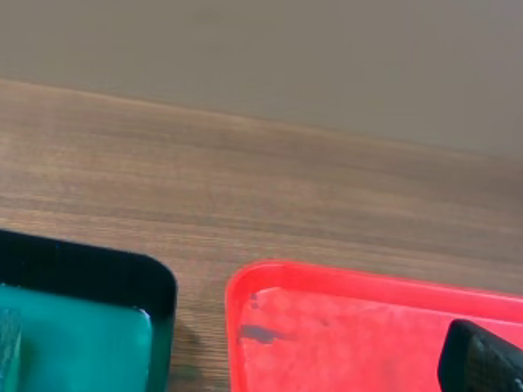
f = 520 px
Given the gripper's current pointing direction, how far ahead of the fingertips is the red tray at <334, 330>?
19 centimetres
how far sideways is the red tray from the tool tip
Right 10 centimetres
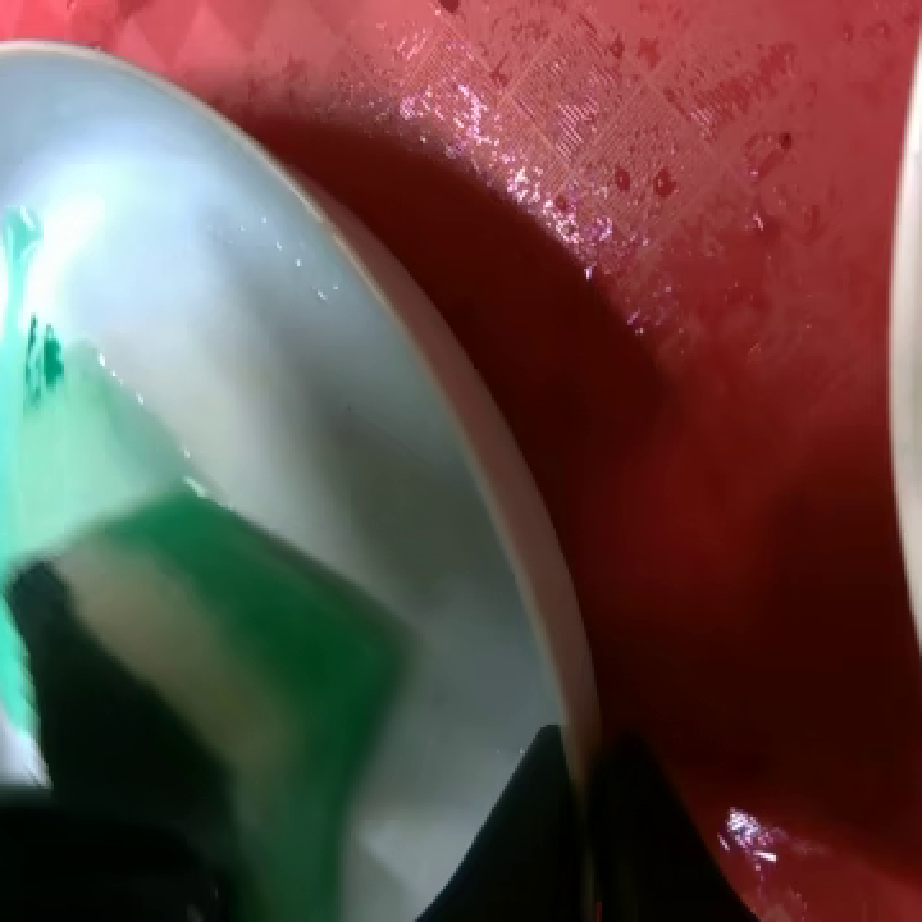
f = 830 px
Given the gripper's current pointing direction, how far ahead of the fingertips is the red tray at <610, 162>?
2 centimetres
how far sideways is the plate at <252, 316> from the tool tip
Left 5 centimetres
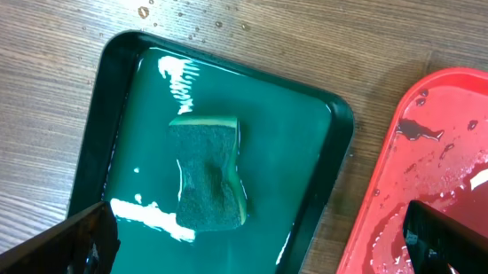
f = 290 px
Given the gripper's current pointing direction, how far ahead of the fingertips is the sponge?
10 centimetres
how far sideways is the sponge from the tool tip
Left 4 centimetres
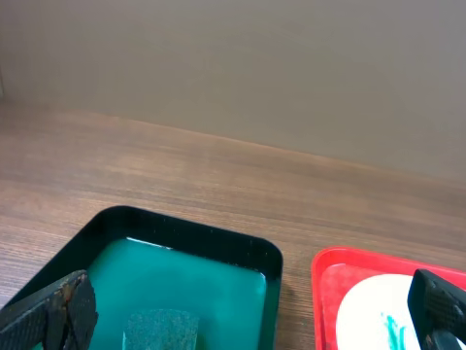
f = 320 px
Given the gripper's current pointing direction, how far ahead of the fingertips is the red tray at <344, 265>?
20 centimetres
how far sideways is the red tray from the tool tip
Right 10 centimetres
